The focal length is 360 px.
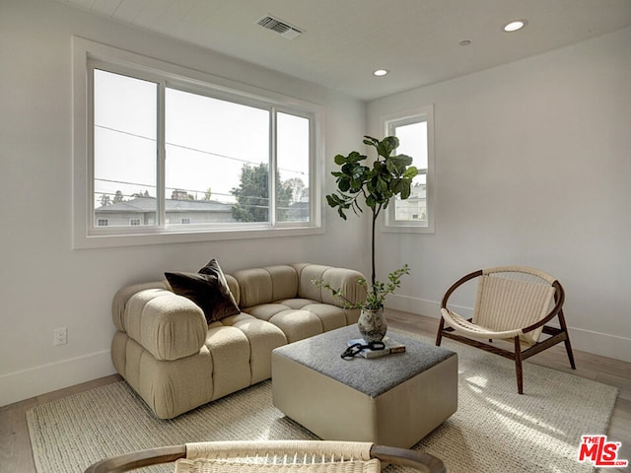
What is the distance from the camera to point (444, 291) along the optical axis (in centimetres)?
416

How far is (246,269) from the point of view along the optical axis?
348cm

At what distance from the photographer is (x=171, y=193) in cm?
319

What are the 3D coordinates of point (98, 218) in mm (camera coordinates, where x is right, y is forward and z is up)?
(-1677, 2768, 141)

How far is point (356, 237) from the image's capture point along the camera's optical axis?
4797mm

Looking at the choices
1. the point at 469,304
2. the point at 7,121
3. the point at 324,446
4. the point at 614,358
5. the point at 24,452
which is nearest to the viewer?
the point at 324,446

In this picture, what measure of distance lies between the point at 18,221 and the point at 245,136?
206cm

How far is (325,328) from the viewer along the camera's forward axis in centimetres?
293

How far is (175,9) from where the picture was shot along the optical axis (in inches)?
102

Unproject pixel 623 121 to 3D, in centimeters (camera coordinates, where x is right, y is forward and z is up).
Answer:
(252, 294, 94)

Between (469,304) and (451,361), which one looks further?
(469,304)

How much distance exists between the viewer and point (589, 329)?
3182mm

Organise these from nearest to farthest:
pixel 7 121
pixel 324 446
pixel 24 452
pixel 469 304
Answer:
pixel 324 446 < pixel 24 452 < pixel 7 121 < pixel 469 304

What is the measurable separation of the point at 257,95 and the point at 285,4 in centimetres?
120

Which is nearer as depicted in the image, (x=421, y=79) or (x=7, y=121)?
(x=7, y=121)

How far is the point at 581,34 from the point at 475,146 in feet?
4.01

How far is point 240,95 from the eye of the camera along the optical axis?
11.8ft

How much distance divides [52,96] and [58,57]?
0.90 ft

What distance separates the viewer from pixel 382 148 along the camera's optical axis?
387cm

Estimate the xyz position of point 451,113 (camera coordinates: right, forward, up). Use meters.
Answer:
(1.52, 4.03, 1.38)

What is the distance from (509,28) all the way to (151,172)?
124 inches

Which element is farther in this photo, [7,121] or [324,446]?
[7,121]

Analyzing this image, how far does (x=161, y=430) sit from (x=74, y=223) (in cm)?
156
